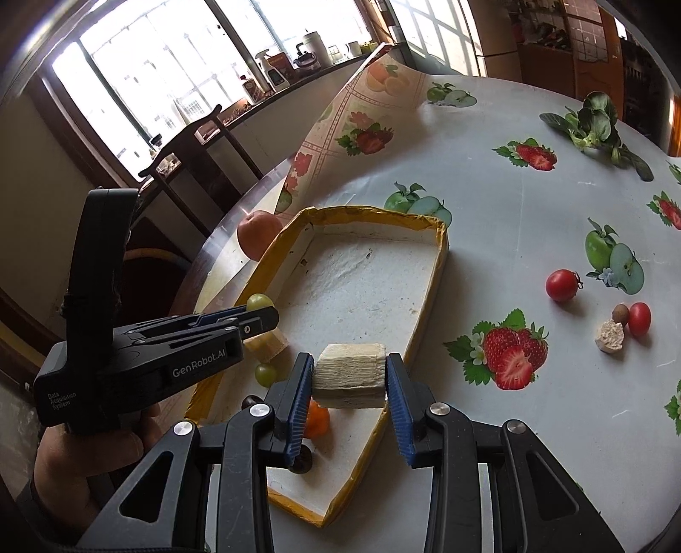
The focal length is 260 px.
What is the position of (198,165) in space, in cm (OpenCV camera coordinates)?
(-64.5, -55.4, 91.2)

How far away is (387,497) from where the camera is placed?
15.9 centimetres

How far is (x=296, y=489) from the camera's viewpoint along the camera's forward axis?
18.3 cm

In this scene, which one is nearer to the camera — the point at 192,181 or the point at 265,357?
the point at 265,357

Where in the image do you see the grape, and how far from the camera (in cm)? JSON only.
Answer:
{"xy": [259, 302], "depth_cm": 21.3}

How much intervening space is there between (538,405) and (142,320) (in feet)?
4.987

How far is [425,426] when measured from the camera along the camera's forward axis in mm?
73

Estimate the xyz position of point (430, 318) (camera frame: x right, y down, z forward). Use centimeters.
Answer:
(7.7, 2.4, 23.5)

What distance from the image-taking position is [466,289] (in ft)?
0.771

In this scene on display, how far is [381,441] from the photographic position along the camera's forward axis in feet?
0.621

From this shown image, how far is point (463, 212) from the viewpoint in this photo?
0.893 feet

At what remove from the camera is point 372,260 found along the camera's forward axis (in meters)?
0.294

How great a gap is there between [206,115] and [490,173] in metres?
1.145

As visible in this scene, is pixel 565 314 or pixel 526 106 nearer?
pixel 565 314

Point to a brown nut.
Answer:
(620, 315)

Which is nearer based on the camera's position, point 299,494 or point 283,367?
point 299,494

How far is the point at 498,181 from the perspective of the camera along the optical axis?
0.856 feet

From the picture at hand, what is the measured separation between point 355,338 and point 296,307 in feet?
0.287

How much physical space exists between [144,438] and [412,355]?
0.665ft
